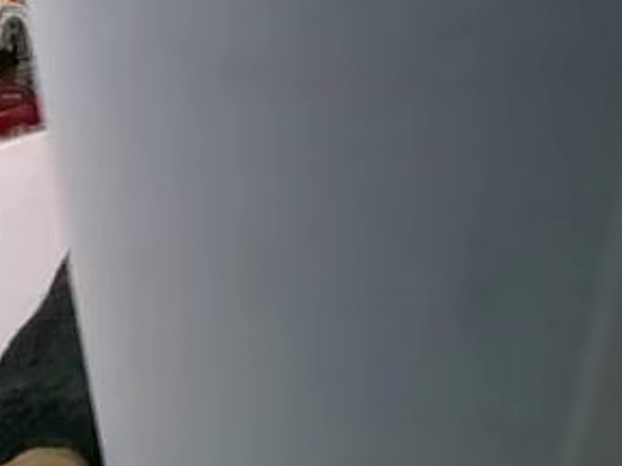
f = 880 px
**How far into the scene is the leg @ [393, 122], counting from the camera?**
1.7 inches

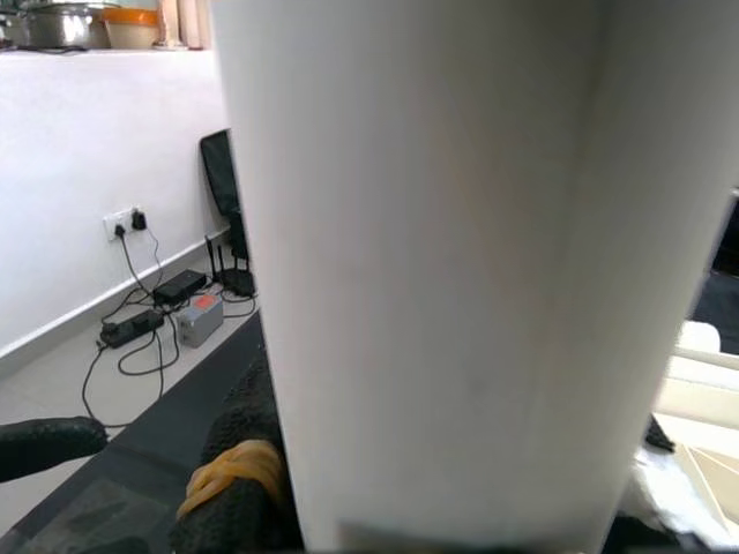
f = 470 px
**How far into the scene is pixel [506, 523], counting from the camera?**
2.5 inches

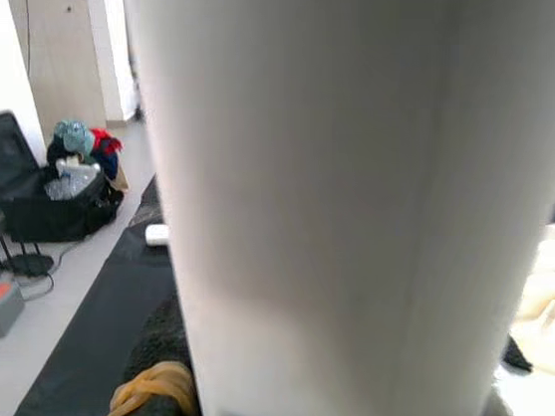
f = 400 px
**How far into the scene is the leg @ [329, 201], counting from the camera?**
1.6 inches

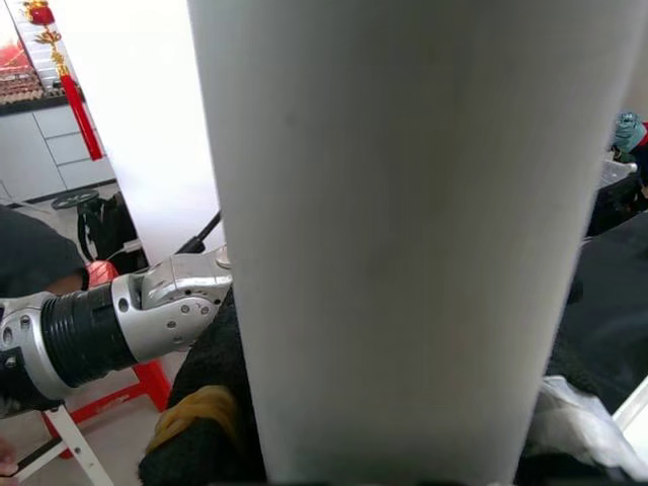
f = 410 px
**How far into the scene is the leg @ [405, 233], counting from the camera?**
1.9 inches

